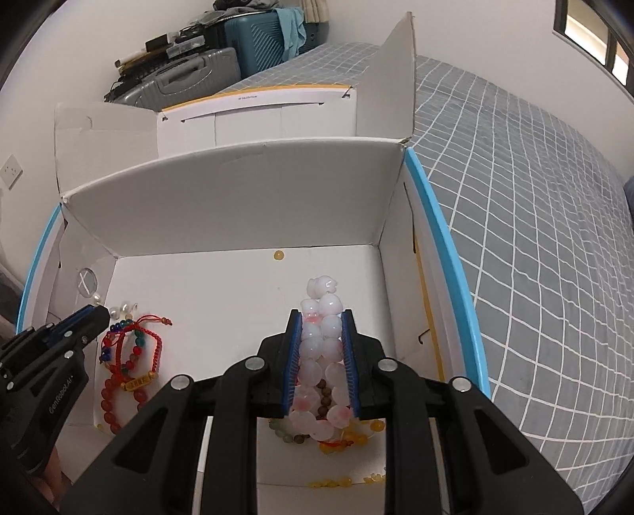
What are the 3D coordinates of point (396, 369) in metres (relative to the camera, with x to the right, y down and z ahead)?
(0.024, 0.037, 0.072)

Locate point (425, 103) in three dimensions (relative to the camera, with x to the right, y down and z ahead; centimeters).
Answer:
(26.7, -40.5, 50.6)

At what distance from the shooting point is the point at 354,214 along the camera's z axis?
0.664 feet

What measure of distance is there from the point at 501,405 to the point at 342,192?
9.42 inches

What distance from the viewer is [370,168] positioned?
0.16 meters

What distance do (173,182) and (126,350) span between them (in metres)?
0.18

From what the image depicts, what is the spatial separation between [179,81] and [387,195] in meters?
0.74

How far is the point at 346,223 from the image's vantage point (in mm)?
212

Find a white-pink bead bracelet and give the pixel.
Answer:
[321,345]

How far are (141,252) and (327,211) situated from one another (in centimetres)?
22.2

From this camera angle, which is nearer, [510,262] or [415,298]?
[415,298]

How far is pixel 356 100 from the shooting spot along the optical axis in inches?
12.68

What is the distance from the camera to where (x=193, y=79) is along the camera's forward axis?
524 millimetres

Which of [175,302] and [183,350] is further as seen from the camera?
[175,302]

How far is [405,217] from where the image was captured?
0.512 ft

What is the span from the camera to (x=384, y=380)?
70mm

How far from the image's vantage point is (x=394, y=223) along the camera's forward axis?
0.600ft

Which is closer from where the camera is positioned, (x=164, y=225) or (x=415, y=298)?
(x=415, y=298)

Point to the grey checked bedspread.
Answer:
(535, 198)
